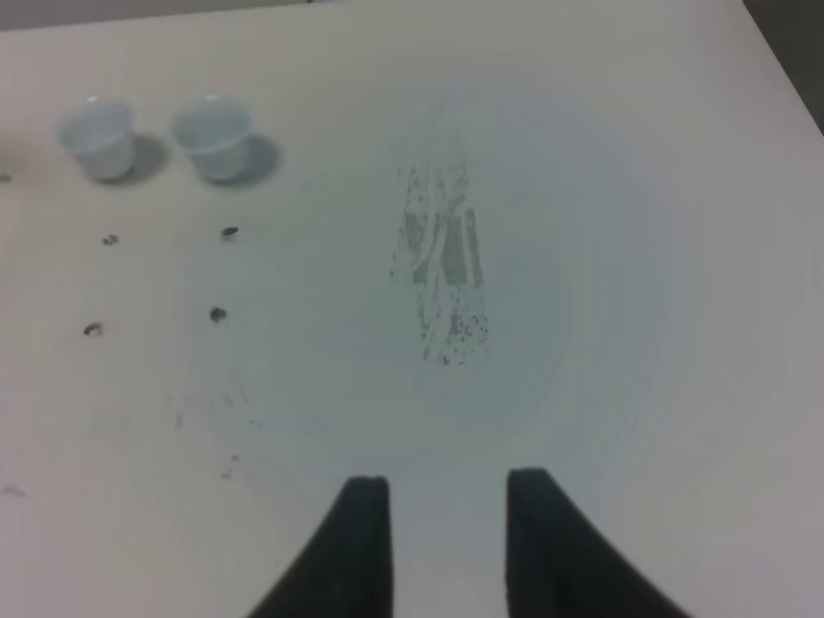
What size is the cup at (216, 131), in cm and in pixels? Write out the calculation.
Real size ≈ 5.3 cm
Edges: (195, 103), (244, 170)
Size in pixels = √((244 − 195)² + (170 − 103)²) = 83 px
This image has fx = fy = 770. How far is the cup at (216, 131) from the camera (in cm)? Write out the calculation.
Distance = focal length × real size / size in pixels = 770 × 5.3 / 83 = 49.2 cm
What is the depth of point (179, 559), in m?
0.362
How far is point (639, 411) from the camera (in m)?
0.403
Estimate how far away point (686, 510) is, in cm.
36.9
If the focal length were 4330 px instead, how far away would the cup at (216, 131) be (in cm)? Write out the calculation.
Distance = focal length × real size / size in pixels = 4330 × 5.3 / 83 = 276.5 cm
